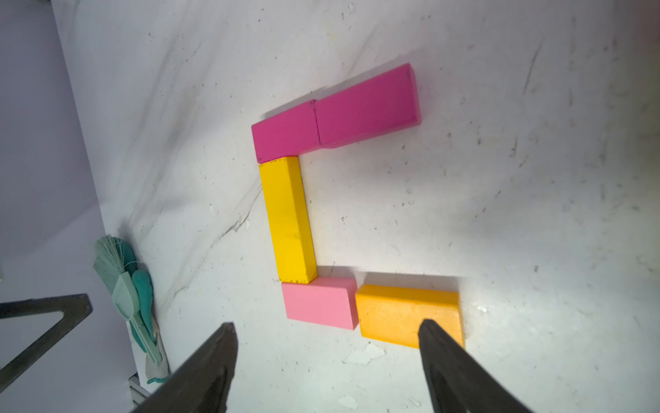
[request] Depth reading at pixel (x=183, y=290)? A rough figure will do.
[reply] 31cm
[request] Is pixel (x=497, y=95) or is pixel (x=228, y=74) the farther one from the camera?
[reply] Pixel (x=228, y=74)
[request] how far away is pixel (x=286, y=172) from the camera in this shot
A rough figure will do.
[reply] 17cm
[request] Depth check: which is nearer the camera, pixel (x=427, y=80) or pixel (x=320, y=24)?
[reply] Pixel (x=427, y=80)
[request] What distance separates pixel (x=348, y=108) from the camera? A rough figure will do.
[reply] 14cm
